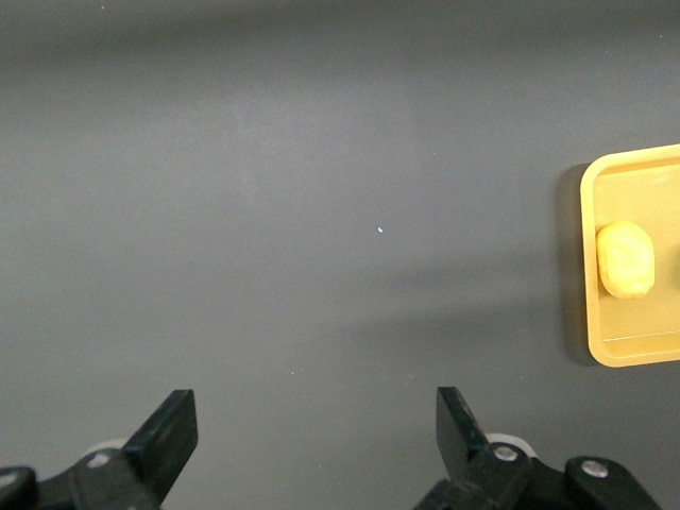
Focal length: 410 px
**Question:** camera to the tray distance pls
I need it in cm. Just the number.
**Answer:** 49

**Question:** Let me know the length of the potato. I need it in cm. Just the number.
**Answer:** 9

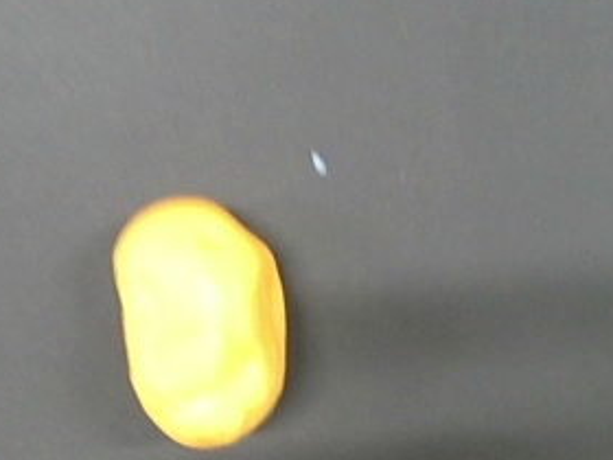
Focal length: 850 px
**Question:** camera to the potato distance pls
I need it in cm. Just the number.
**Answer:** 30

